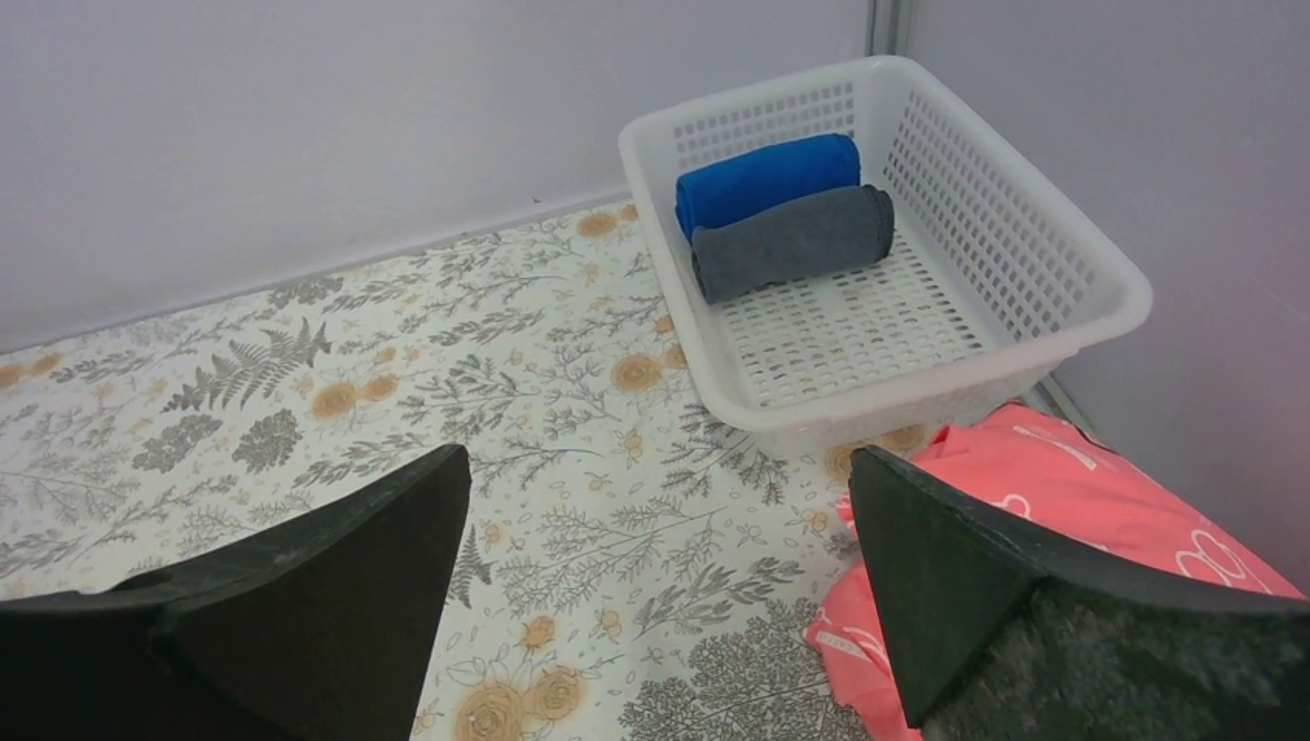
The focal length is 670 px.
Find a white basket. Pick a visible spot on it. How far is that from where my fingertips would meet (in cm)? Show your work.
Where the fingertips would meet: pixel (656, 457), depth ≈ 14.9 cm
White basket: pixel (858, 354), depth ≈ 50.8 cm
Ahead = object depth - fingertip depth = 50.8 - 14.9 = 35.9 cm
Right of the fingertips ≈ 15.0 cm
Down from the fingertips ≈ -3.6 cm
Distance = √(ahead² + right² + down²) = √(35.9² + 15.0² + (-3.6)²) = 39.1 cm
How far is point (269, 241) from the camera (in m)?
0.675
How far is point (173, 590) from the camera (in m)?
0.069
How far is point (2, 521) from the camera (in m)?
0.543
